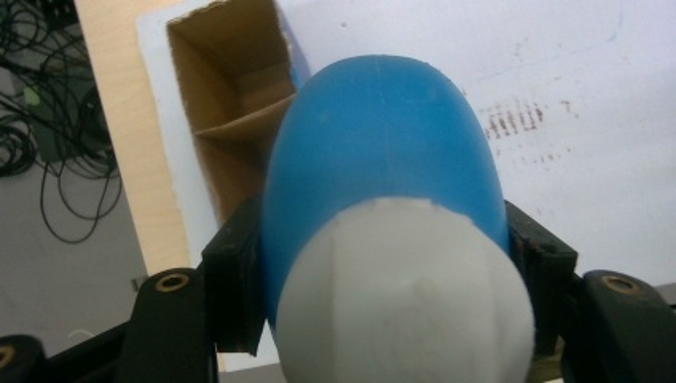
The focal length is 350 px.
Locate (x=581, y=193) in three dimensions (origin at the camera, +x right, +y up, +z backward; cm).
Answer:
(29.9, -0.2, -42.4)

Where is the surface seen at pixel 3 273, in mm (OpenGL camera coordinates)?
(-1238, -301, -1274)

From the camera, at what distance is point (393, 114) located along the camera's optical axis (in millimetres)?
75

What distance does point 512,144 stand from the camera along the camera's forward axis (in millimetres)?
429

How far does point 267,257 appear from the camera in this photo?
78mm

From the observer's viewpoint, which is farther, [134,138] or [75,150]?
[75,150]

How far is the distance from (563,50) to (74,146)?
1.394 meters

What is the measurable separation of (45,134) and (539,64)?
58.07 inches

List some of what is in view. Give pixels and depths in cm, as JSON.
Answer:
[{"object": "box", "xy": [231, 102], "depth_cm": 41.6}, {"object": "bottle", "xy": [383, 174], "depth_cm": 6.8}]

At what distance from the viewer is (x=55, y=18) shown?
1116 millimetres

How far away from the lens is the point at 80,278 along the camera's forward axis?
124.5 cm

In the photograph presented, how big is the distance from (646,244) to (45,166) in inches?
64.83

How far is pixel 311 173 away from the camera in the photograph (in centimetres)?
7.3

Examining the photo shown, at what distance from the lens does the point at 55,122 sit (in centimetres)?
115.8

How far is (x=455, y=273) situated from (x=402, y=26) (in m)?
0.450

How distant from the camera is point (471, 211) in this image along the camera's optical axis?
0.071 m

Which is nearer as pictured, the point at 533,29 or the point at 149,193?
the point at 533,29
